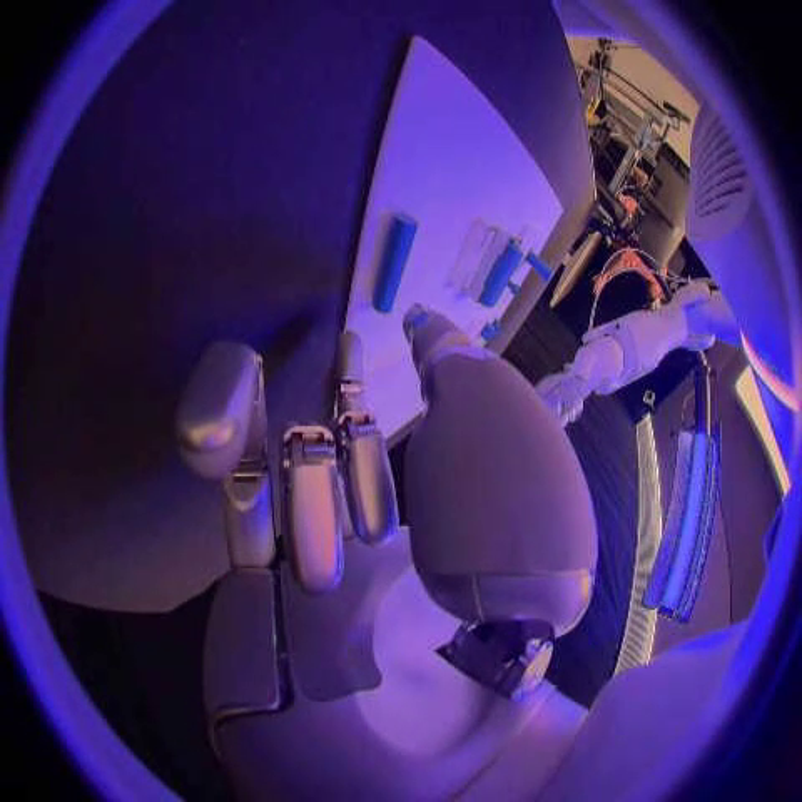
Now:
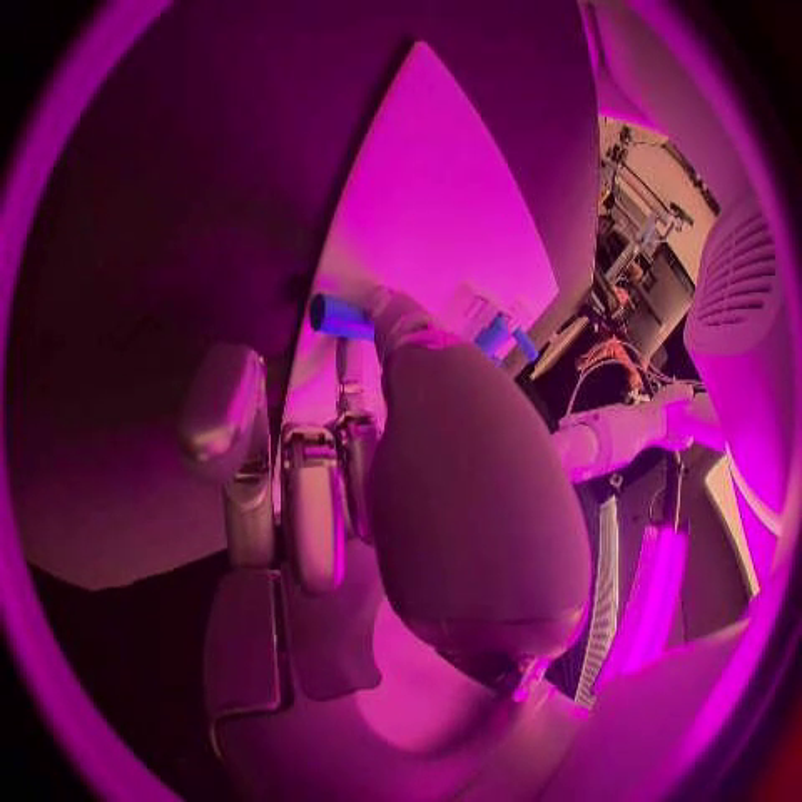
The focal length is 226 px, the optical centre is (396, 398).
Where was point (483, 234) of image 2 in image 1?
[486, 173]
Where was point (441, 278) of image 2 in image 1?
[457, 219]
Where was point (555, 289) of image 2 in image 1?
[560, 210]
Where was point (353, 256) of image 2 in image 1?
[387, 215]
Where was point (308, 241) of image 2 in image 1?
[351, 210]
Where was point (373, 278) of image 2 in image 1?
hidden
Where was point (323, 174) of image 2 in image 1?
[358, 155]
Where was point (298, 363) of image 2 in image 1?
[350, 317]
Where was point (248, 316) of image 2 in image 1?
[308, 283]
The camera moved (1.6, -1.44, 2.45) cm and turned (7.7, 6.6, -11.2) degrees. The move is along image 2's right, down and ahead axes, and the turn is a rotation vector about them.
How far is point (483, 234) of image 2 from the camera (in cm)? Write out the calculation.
Same point in image 1: (486, 173)
Lens distortion: too large to triangulate
Depth by eye ~ 12.7 cm
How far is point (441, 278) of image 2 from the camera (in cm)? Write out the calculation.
Same point in image 1: (457, 219)
Lens distortion: too large to triangulate
Depth by eye ~ 13.7 cm
